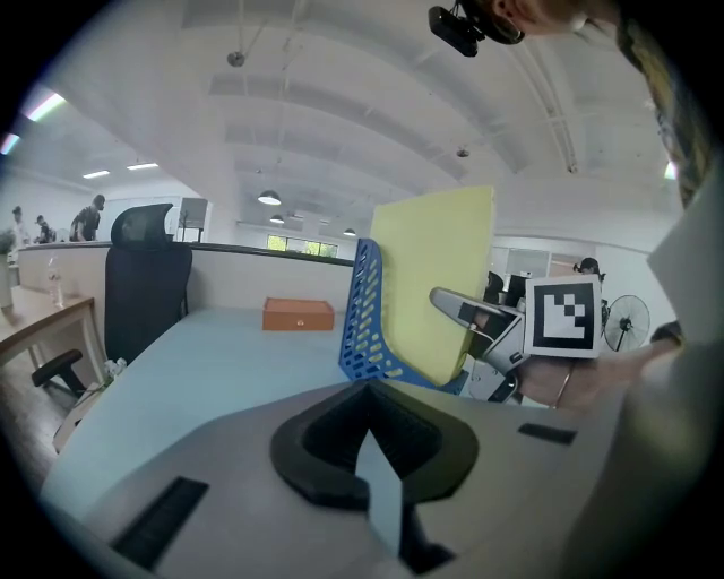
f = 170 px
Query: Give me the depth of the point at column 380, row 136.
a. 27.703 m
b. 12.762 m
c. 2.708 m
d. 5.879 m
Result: c. 2.708 m
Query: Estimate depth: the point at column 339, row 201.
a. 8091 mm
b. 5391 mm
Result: b. 5391 mm
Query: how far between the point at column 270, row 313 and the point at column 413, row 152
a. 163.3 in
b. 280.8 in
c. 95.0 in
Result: a. 163.3 in
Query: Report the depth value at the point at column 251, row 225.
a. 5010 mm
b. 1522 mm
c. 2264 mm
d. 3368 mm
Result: a. 5010 mm
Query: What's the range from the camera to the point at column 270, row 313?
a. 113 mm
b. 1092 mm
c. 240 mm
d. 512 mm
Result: d. 512 mm
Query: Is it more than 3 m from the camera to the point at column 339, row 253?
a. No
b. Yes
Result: b. Yes
